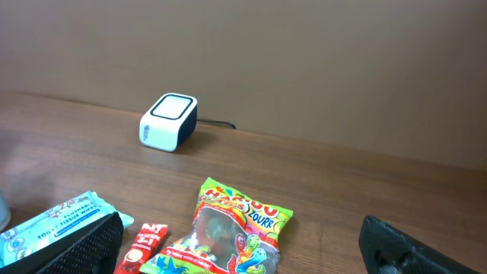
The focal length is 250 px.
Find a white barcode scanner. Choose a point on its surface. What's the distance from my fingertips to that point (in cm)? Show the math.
Where the fingertips would meet: pixel (240, 226), depth ≈ 9.5 cm
White barcode scanner: pixel (168, 121), depth ≈ 49.5 cm
Ahead = object depth − fingertip depth = 49.5 − 9.5 = 40.0 cm
Right of the fingertips ≈ -14.6 cm
Down from the fingertips ≈ -6.4 cm
Straight-line distance = √(ahead² + right² + down²) = √(40.0² + (-14.6)² + (-6.4)²) = 43.1 cm
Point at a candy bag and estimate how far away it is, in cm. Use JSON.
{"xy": [229, 246], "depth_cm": 27.4}
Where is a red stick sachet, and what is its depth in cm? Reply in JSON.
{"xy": [153, 232], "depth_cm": 30.6}
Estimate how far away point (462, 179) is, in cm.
53.2
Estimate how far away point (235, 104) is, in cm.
62.7
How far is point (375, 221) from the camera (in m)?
0.09
